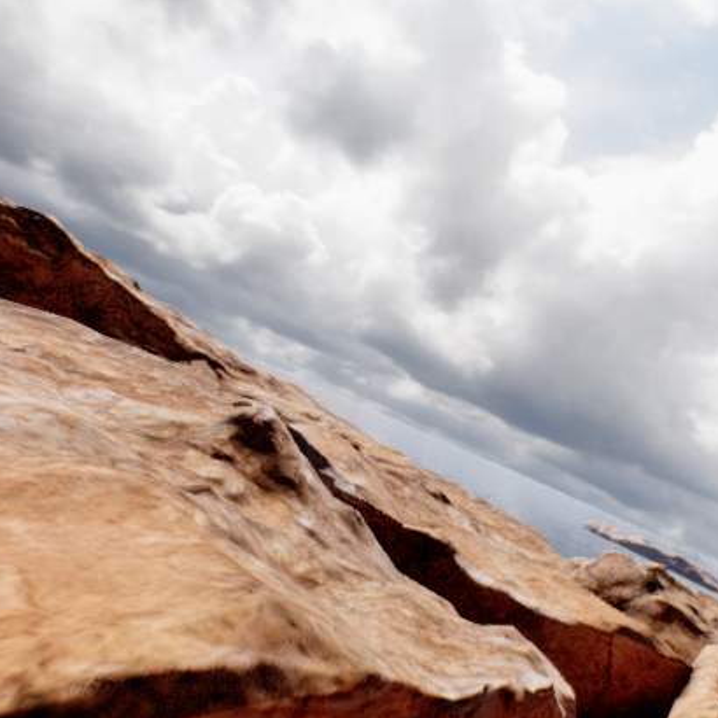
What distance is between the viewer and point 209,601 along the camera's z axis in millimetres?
7350

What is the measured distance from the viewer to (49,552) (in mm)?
7669

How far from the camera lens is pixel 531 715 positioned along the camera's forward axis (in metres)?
14.0

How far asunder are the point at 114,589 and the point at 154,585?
510mm

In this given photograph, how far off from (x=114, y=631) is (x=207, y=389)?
2761cm

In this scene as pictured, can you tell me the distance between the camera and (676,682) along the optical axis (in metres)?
30.8

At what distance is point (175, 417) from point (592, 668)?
979 inches

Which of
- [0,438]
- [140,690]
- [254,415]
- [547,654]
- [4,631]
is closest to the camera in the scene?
[140,690]

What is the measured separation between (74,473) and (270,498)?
12.0 meters

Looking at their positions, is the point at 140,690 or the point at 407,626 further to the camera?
the point at 407,626

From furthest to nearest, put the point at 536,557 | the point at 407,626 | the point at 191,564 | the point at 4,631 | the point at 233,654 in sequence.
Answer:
the point at 536,557, the point at 407,626, the point at 191,564, the point at 233,654, the point at 4,631

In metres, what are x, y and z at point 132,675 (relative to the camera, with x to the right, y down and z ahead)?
(-2.24, 3.13, 5.56)

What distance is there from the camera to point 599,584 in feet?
159

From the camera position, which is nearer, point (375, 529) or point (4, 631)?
point (4, 631)

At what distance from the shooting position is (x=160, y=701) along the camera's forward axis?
5616 mm

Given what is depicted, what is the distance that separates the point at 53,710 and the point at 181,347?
49593 millimetres

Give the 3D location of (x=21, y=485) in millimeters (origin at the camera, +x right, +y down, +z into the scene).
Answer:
(-5536, 2108, 9268)

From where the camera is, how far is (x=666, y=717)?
93.5 ft

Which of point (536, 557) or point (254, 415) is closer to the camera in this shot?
point (254, 415)

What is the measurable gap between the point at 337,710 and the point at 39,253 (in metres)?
48.5

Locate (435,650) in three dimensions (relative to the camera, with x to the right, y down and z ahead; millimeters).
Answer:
(1988, 7611, 14550)

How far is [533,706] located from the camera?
1375 cm

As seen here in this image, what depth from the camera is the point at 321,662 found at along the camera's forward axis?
24.6 ft
